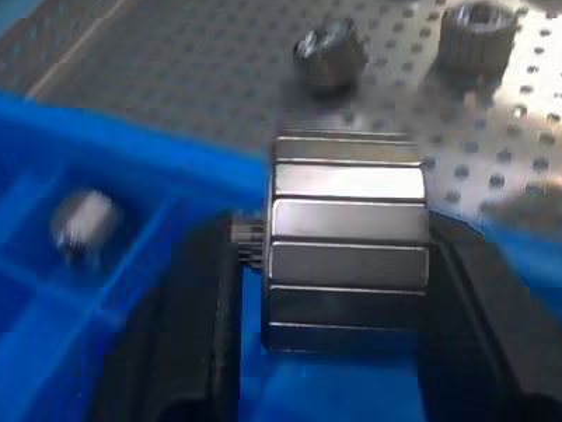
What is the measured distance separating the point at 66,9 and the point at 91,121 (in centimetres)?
16.7

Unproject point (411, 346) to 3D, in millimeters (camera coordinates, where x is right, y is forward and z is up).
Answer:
(19, 84, -20)

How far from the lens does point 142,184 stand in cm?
21.5

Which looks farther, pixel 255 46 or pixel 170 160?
pixel 255 46

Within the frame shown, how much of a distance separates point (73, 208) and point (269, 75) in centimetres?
13.7

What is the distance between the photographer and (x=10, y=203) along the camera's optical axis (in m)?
0.253

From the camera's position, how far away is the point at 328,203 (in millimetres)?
80

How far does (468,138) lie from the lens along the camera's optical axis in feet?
0.838

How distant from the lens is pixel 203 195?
0.655 ft

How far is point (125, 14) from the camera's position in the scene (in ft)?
1.217

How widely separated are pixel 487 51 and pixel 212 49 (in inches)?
6.14

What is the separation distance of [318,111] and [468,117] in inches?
2.87

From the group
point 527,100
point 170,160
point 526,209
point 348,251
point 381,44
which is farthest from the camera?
point 381,44

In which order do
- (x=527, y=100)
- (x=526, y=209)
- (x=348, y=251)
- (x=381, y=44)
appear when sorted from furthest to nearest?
(x=381, y=44)
(x=527, y=100)
(x=526, y=209)
(x=348, y=251)

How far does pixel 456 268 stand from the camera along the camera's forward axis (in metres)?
0.076

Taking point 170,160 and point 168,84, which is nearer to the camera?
point 170,160

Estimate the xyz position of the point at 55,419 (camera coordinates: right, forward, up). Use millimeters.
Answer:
(-76, 186, -70)

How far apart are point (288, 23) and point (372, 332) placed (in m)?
0.282

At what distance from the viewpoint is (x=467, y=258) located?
0.252ft

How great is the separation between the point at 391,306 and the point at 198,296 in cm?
2.8

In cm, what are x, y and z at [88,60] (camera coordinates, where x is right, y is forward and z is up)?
(-12.4, 34.6, 9.7)

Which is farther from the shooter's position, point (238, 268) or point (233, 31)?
point (233, 31)

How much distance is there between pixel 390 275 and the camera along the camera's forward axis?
0.079 meters
